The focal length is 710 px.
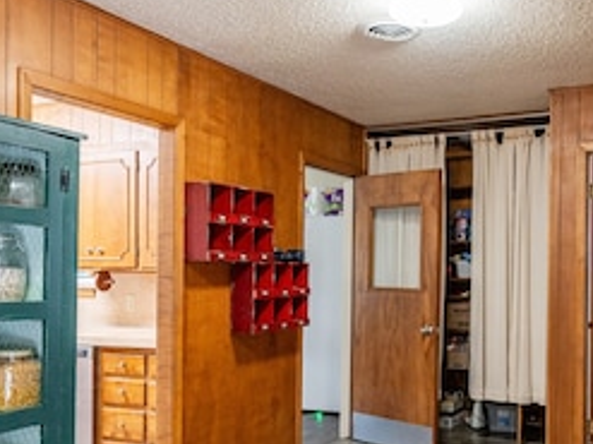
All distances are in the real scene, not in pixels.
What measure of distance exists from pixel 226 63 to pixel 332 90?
76cm

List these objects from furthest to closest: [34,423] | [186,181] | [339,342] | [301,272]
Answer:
[339,342] → [301,272] → [186,181] → [34,423]

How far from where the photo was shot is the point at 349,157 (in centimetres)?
539

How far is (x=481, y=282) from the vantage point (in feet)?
17.5

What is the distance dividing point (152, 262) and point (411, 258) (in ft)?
6.16

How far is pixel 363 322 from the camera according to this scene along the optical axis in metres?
5.30

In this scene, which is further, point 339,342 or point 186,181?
point 339,342

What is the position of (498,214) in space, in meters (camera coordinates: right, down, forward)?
(1.56, -0.05, 5.29)

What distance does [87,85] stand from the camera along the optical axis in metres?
3.30

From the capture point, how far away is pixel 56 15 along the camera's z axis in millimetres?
3187

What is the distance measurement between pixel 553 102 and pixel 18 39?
296 cm

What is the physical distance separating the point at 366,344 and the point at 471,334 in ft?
2.80

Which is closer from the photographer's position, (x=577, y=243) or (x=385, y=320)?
(x=577, y=243)

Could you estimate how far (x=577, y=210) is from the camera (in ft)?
13.6

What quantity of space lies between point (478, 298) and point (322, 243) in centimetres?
163

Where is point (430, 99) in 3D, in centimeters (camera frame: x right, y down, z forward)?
(91, -80, 471)

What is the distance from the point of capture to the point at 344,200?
229 inches

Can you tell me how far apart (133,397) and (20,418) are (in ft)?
5.97

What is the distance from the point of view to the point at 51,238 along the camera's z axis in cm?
259

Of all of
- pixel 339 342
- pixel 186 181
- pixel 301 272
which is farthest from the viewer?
pixel 339 342

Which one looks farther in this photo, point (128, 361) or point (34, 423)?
point (128, 361)

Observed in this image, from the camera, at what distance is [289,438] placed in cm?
455

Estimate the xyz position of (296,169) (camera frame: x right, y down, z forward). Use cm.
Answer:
(3, -33, 475)
